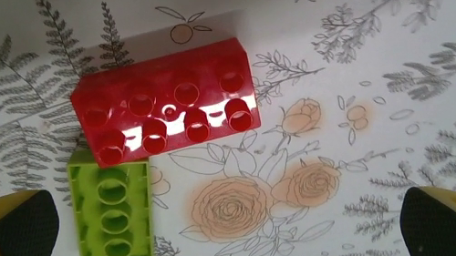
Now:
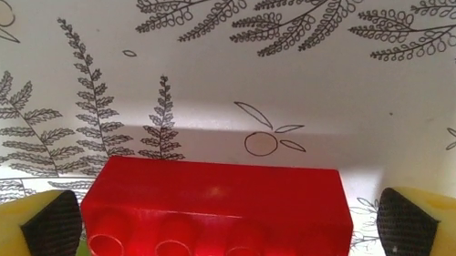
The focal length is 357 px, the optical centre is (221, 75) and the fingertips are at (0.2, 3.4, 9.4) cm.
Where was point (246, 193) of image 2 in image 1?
[179, 60]
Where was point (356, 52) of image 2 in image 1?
out of view
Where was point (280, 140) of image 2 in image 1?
[193, 27]
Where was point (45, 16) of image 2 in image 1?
out of view
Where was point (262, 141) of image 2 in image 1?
[181, 31]
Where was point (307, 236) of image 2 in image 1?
[222, 69]
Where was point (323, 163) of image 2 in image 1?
[225, 36]
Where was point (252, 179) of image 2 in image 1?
[181, 55]
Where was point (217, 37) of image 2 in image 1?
out of view
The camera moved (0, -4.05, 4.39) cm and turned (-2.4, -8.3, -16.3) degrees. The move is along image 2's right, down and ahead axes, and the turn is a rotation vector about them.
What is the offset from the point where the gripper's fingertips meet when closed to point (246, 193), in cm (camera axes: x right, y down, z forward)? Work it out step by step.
In image 1: (179, 60)
Lens distortion: small
Corrected for the turn = (179, 60) rotated by (2.4, 8.3, 16.3) degrees = (238, 41)
Parallax in y = 41 - 193 = -152 px
Pixels from centre = 41 - 75 = -34 px
Depth = (focal length * move down - pixels from centre * move ahead) / parallax = (357 * (-4.05) - (-34) * 4.39) / (-152) = (-1445.85 - (-149.26)) / (-152) = -1296.59 / (-152) = 8.5 cm
Right of the camera = (x - centre x) * depth / focal length = (246 - 221) * 8.5 / 357 = 0.6 cm
Down from the camera = (y - centre y) * depth / focal length = (193 - 75) * 8.5 / 357 = 2.8 cm
Offset = (right, down, depth) - fingertips = (0.6, 2.8, 8.5) - (0.2, 3.4, 9.4) = (0.4, -0.6, -0.9) cm
Between the fingers? yes
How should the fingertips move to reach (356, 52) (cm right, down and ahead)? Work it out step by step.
In image 1: out of view, so can't triangulate
Estimated depth ≈ 8.1 cm
Right of the camera = (x - centre x) * depth / focal length = (356 - 221) * 8.1 / 357 = 3.1 cm
Down from the camera = (y - centre y) * depth / focal length = (52 - 75) * 8.1 / 357 = -0.5 cm
Offset = (right, down, depth) - fingertips = (3.1, -0.5, 8.1) - (0.2, 3.4, 9.4) = (2.9, -3.9, -1.3) cm
Between the fingers? no
